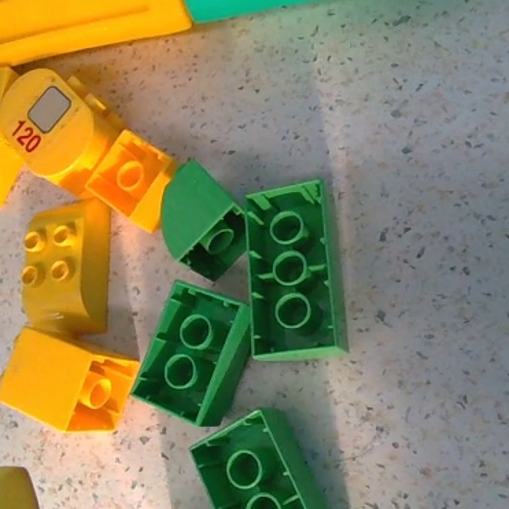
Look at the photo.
Q1. In a mirrored copy of the camera image, which side of the scattered yellow bricks at [65, 269] would the loose green bricks at [294, 269] appear on: left or right?
a) right b) left
A1. b

Q2. A person stands across from the camera looking straight at it. To that person, is the scattered yellow bricks at [65, 269] on the right or left side of the loose green bricks at [294, 269]?
a) left b) right
A2. b

